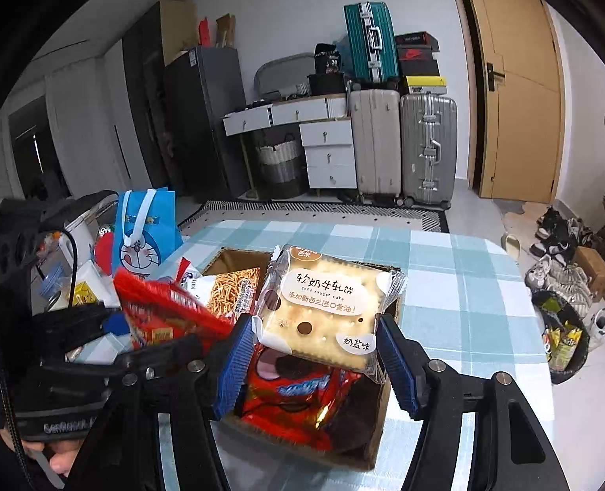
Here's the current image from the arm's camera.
Pixel (461,123) — depth (m)? Digits only.
Answer: 1.69
how much deeper in the frame is pixel (427,174) than pixel (500,355)
Report lengths in m. Digits only.
Answer: 1.25
Judging by depth only, is pixel (171,80) nearer to the viewer than pixel (352,319)? (Y/N)
Answer: N
Q: distance between pixel (219,131) and pixel (427,174) (m)? Digits only.
Answer: 2.02
